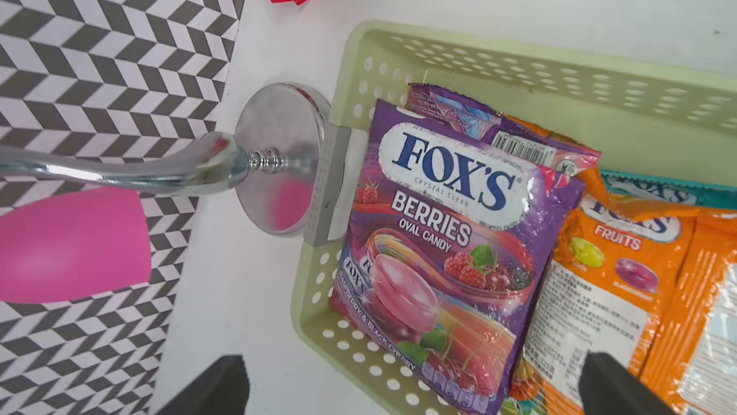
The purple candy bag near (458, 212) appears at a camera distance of 19.5 cm.
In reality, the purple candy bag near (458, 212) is 11.5 cm wide.
